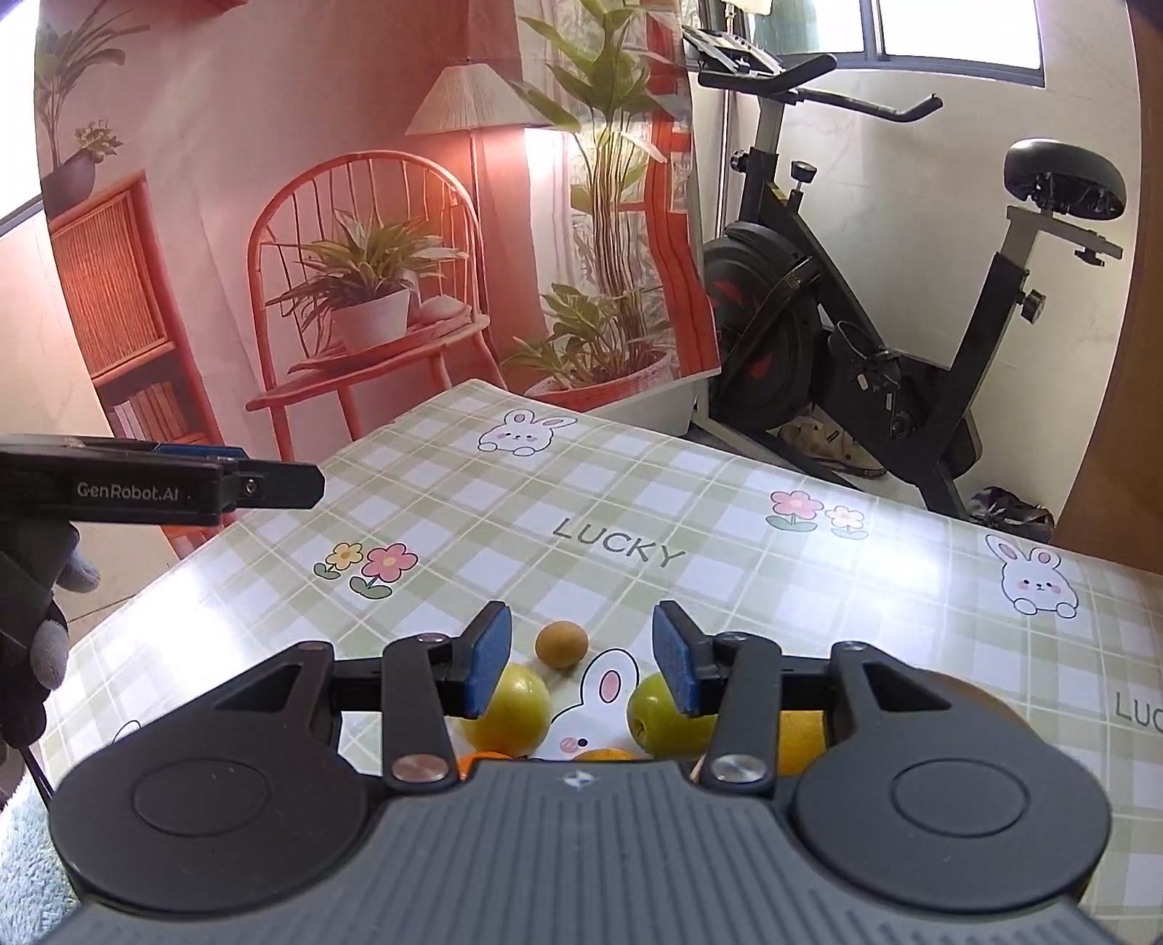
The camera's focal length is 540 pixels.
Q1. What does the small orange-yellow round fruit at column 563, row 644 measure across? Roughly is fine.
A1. Best guess: 27 mm.

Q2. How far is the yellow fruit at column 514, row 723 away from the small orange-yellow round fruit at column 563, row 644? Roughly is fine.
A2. approx 59 mm

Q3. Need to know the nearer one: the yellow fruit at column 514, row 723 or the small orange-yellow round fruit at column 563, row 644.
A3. The yellow fruit.

